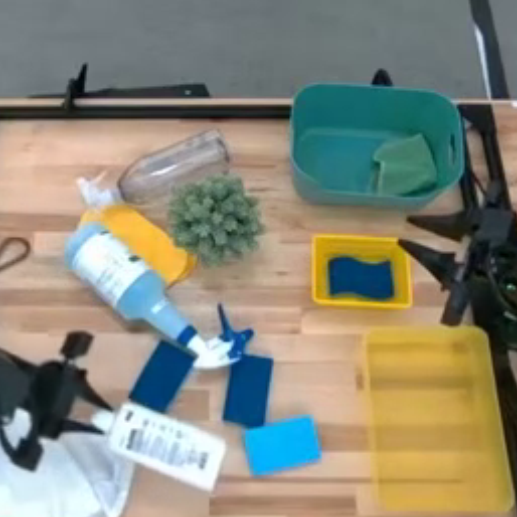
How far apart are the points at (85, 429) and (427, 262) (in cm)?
48.4
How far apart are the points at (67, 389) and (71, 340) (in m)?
0.093
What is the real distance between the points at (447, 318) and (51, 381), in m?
0.469
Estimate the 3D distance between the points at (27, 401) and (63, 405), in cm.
5.1
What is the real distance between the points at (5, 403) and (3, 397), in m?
0.007
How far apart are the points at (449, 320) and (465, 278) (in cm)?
5.6
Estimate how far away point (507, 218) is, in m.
0.691
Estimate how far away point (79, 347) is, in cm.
83.0
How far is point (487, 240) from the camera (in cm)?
68.9
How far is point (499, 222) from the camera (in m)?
0.693
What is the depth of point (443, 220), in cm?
77.9
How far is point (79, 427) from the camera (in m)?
0.829
